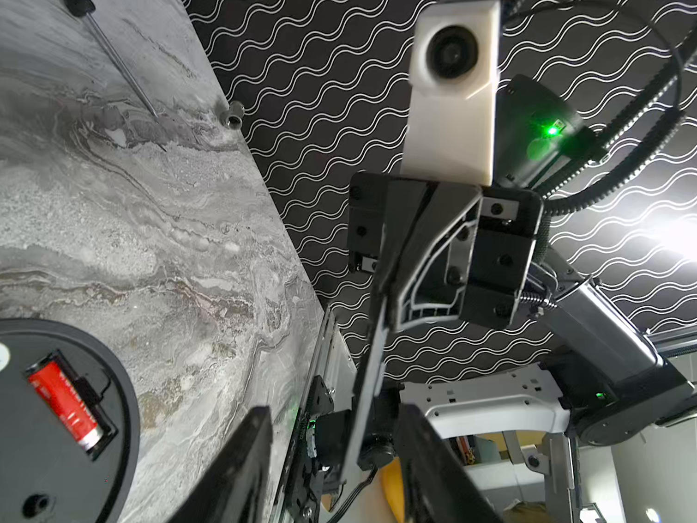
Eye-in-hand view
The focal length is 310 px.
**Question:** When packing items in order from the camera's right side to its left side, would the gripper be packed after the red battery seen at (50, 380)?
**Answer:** no

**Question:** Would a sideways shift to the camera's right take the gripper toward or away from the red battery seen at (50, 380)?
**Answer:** away from

